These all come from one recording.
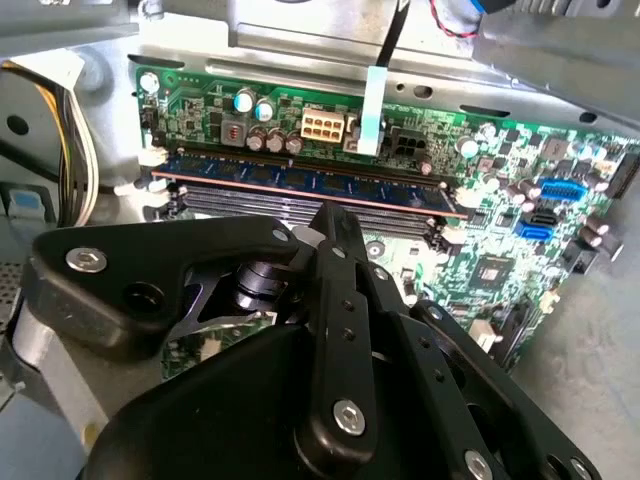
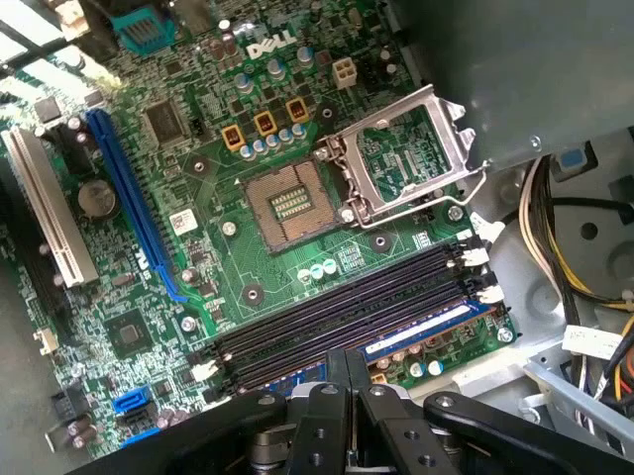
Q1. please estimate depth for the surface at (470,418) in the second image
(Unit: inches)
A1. 3.8

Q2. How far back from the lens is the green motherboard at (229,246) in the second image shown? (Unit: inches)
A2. 8.4

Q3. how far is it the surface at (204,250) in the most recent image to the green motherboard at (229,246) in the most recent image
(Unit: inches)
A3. 0.5

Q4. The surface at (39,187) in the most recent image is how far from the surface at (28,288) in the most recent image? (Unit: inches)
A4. 2.3

